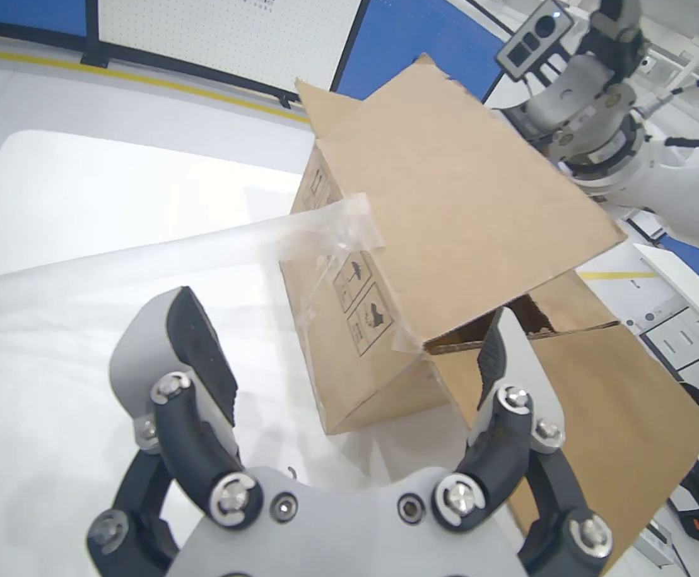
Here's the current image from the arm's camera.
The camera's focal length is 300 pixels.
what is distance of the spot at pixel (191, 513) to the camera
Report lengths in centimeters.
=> 20.3 cm
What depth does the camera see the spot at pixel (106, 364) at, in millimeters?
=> 241 mm
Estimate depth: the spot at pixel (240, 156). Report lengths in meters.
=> 1.634 m
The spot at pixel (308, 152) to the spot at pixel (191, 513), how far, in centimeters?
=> 205.9 cm
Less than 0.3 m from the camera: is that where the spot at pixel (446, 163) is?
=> yes
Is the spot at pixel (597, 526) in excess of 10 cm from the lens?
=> no
